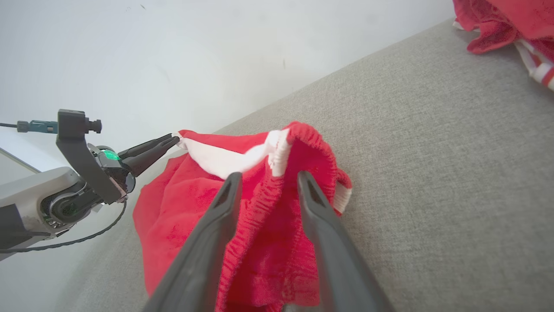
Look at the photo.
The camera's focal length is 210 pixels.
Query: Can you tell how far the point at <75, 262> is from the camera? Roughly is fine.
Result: 34 centimetres
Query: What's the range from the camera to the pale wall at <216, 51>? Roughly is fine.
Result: 46 centimetres
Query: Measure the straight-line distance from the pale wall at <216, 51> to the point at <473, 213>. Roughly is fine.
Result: 51 centimetres
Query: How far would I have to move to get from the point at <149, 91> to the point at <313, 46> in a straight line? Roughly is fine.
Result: 43 centimetres
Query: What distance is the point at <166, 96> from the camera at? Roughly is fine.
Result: 56 centimetres
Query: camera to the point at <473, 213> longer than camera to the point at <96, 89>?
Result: no
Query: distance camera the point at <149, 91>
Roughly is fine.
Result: 56 centimetres
